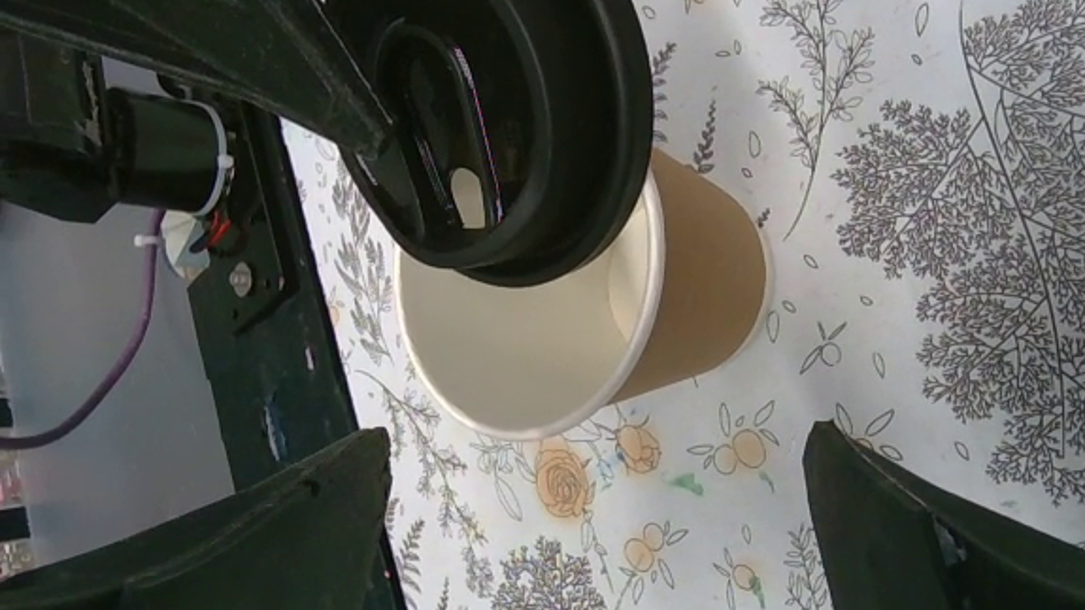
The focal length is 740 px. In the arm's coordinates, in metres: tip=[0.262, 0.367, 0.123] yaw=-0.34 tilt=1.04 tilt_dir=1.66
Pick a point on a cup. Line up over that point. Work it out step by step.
Cup: pixel (521, 361)
Where the gripper would land: (797, 418)
Gap right in the image ≈ -0.060 m
Gap up in the image ≈ 0.018 m
Image right, in the arm's axes = (cos(yaw), sin(yaw)) = (cos(-0.34), sin(-0.34)) = (0.943, -0.333)
Image up, in the arm's axes = (-sin(yaw), cos(yaw)) = (0.333, 0.943)
Move = gap right × image right + gap up × image up = -0.060 × (0.943, -0.333) + 0.018 × (0.333, 0.943) = (-0.051, 0.037) m
Target = tip + move = (0.262, 0.367) + (-0.051, 0.037) = (0.211, 0.404) m
Length of the move = √((-0.051)² + 0.037²) = 0.063 m
Lined up before moving (within 0.02 m)? 0.063 ≥ 0.02, so no
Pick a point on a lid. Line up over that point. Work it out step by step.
Lid: pixel (480, 6)
Where the gripper would land: (797, 418)
Gap right in the image ≈ -0.009 m
Gap up in the image ≈ 0.084 m
Image right, in the arm's axes = (cos(yaw), sin(yaw)) = (cos(-0.34), sin(-0.34)) = (0.943, -0.333)
Image up, in the arm's axes = (-sin(yaw), cos(yaw)) = (0.333, 0.943)
Move = gap right × image right + gap up × image up = -0.009 × (0.943, -0.333) + 0.084 × (0.333, 0.943) = (0.019, 0.082) m
Target = tip + move = (0.262, 0.367) + (0.019, 0.082) = (0.281, 0.449) m
Length of the move = √(0.019² + 0.082²) = 0.084 m
Lined up before moving (within 0.02 m)? 0.084 ≥ 0.02, so no
